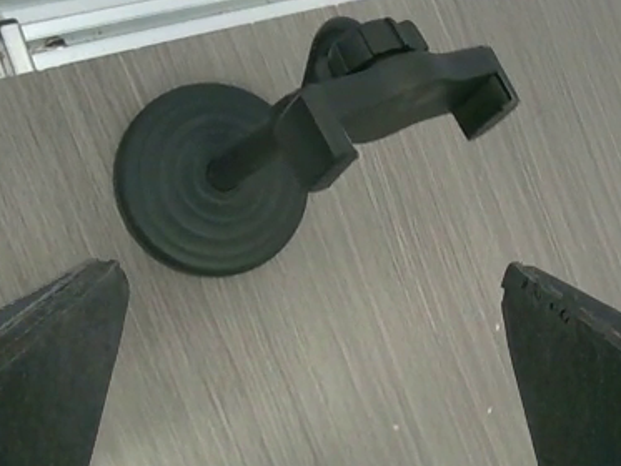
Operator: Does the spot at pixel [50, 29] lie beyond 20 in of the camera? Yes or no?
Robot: No
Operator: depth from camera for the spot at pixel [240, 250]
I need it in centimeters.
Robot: The spot at pixel [240, 250] sits about 36.6 cm away.
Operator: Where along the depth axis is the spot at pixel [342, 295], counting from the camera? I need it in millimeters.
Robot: It's about 406 mm away.
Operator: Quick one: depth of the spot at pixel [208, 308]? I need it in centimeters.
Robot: 37.3 cm, roughly.
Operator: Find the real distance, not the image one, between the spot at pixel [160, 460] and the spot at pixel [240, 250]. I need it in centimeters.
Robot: 11.9 cm or so.
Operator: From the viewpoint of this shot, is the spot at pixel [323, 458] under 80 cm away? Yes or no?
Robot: Yes
